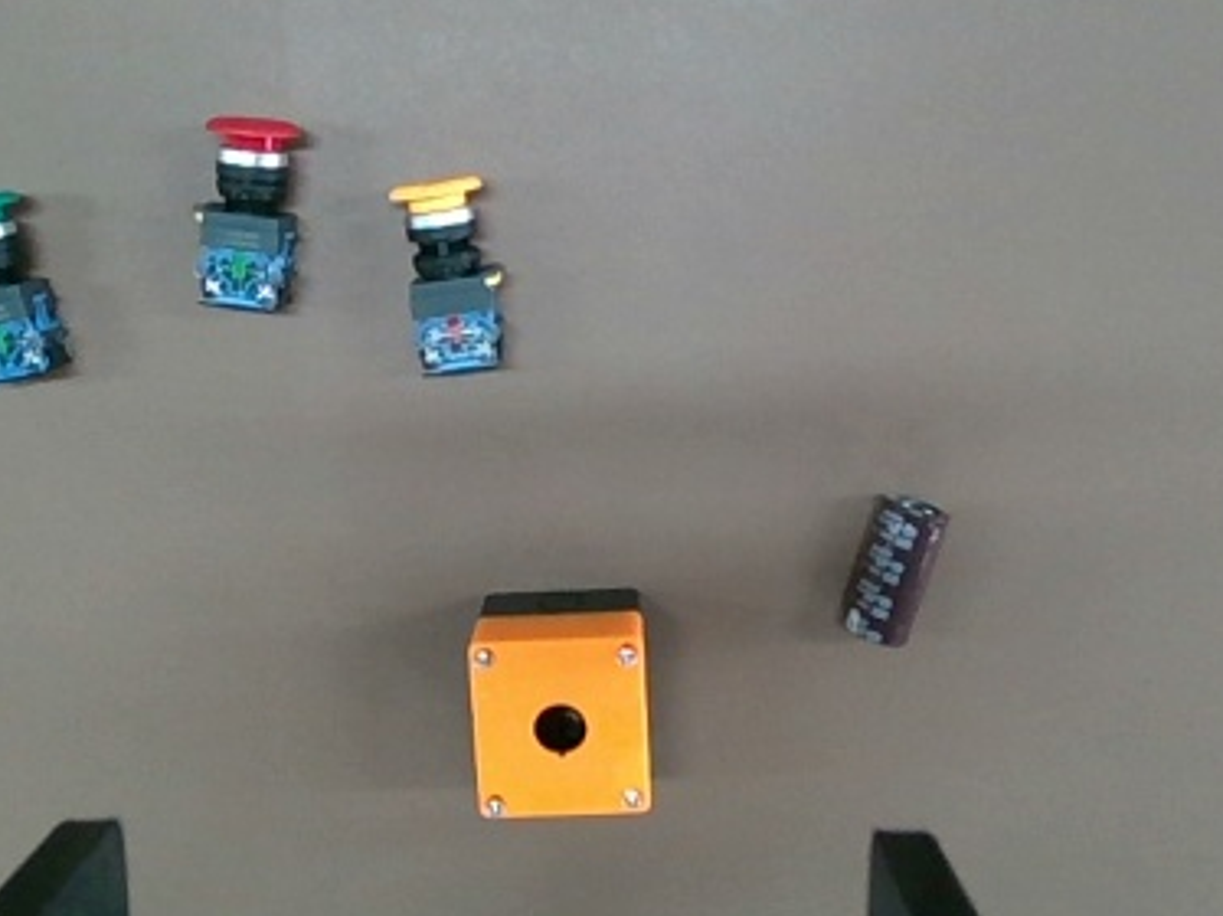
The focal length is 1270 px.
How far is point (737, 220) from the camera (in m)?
0.54
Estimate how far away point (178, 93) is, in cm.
53.4
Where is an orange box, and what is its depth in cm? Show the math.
Location: (560, 698)
Endpoints: (555, 595), (562, 817)
Apparent size = √((562 − 555)² + (817 − 595)²) = 222 px
Real size ≈ 9.3 cm
Distance from the camera = focal length × real size ÷ apparent size = 1270 × 9.3 ÷ 222 = 53.2 cm
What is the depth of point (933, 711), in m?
0.58
